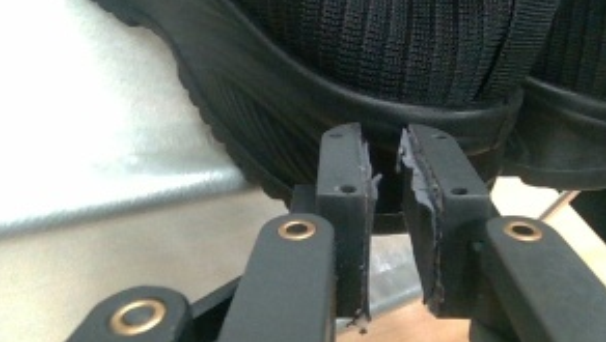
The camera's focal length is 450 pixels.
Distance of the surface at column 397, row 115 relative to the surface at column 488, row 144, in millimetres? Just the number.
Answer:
40
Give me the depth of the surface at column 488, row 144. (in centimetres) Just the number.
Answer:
15
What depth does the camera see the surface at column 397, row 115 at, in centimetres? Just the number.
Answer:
13
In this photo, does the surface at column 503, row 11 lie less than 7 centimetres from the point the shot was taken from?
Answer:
No.
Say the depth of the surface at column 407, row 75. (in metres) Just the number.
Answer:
0.13
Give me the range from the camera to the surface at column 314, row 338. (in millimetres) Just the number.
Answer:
53
